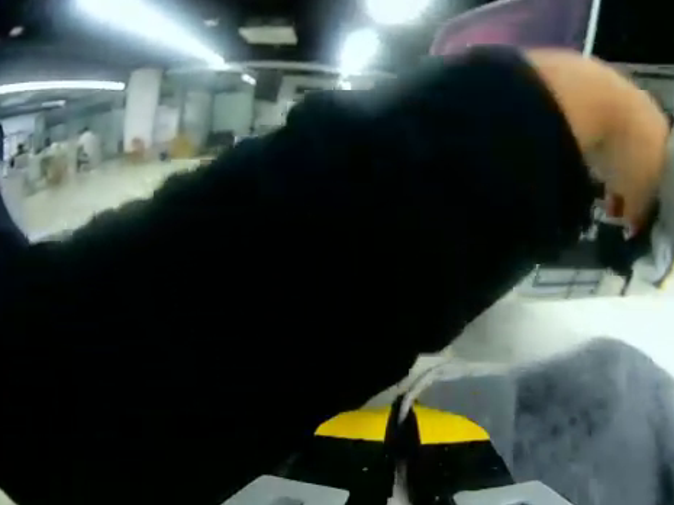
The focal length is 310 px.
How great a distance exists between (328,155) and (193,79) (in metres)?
5.01

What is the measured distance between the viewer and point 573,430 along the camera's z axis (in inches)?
5.15

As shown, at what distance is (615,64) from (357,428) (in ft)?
14.18

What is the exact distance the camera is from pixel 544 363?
7.73 inches

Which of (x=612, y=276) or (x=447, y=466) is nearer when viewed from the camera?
(x=447, y=466)

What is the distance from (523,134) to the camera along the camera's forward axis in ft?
0.26

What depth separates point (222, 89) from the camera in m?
3.92

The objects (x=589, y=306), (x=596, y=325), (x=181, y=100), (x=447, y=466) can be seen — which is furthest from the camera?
(x=181, y=100)

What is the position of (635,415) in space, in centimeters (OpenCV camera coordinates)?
(22.2, 12.7, 12.5)

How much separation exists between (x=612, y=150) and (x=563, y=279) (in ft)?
7.40

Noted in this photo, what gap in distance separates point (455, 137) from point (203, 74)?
4.99m

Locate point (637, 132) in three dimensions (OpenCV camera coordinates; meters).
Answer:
(0.135, -0.061, 0.084)

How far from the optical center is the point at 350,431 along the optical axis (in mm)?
86

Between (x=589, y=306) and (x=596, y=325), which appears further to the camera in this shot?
(x=589, y=306)

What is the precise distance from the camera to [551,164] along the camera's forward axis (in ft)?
0.26

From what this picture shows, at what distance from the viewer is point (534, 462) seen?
11.7 cm

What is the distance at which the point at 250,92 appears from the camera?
4.00 meters

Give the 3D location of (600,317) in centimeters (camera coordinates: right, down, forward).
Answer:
(31.1, 7.6, 26.2)

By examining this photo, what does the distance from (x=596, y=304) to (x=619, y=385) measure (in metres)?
0.17

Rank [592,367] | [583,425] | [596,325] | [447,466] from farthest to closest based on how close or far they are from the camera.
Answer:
[596,325], [592,367], [583,425], [447,466]

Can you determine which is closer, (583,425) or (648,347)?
(583,425)

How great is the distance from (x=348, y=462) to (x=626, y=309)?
448mm

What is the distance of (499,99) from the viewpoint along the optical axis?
0.08 meters
